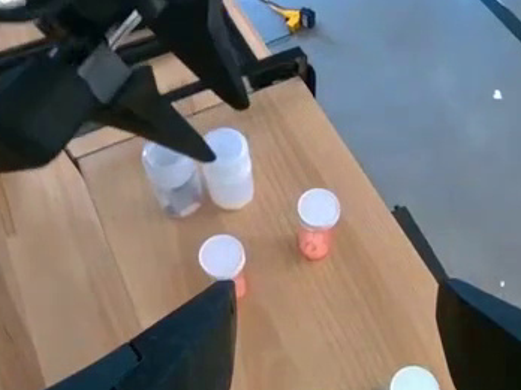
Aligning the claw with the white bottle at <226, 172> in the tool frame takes 2.4 inches left and 1.3 inches down.
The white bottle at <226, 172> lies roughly 9.3 inches from the fingertips.
